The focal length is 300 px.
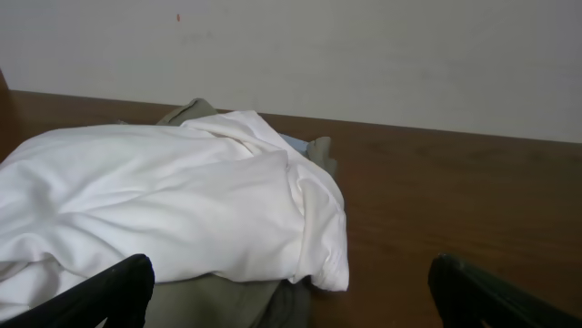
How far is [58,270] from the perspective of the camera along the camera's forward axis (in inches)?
6.38

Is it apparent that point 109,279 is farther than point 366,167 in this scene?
No

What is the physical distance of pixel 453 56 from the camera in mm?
560

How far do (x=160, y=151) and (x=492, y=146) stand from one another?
0.629 m

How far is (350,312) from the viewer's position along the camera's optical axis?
26.5 cm

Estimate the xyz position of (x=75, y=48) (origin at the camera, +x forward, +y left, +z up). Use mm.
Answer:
(548, 410, 217)

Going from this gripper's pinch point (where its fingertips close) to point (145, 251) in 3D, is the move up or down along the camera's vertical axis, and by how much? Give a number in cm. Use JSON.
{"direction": "down", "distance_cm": 2.0}

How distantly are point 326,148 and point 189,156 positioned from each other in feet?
0.474

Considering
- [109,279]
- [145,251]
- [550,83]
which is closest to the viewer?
[109,279]

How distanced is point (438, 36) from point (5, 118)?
2.515 feet

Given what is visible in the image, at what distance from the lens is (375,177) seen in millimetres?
458

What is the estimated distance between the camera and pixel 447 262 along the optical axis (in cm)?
8.6

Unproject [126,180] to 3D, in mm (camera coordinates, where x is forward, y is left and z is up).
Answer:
(229, 130, -13)

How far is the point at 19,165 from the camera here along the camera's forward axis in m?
0.202

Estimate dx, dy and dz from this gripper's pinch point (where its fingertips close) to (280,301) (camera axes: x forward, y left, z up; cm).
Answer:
(13.5, 0.9, -7.3)

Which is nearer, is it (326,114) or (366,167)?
(366,167)

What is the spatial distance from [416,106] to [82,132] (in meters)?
0.572

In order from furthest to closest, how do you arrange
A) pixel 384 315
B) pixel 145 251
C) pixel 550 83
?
pixel 550 83
pixel 384 315
pixel 145 251

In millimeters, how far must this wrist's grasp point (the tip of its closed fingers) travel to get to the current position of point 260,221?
116

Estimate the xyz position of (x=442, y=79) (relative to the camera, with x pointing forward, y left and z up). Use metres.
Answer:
(0.583, -0.295, 0.168)

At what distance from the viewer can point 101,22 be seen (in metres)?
0.525

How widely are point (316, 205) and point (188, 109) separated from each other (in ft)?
0.661

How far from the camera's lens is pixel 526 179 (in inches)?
19.85

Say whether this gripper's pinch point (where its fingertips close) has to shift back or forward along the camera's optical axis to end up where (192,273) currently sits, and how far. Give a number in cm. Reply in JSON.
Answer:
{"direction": "forward", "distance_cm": 8.5}

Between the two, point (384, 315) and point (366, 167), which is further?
point (366, 167)

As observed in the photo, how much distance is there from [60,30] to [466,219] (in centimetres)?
74.1

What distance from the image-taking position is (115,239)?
0.182m
